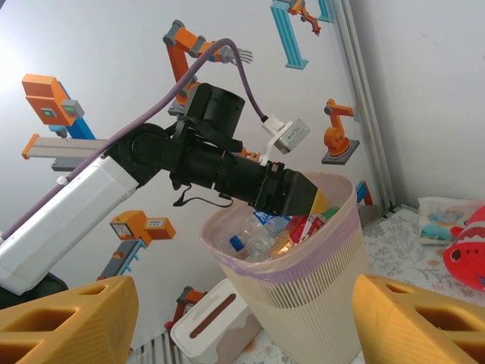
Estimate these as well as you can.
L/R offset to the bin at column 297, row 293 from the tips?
right by 78 mm

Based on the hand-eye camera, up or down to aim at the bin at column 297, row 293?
down

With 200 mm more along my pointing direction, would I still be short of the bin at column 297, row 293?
yes

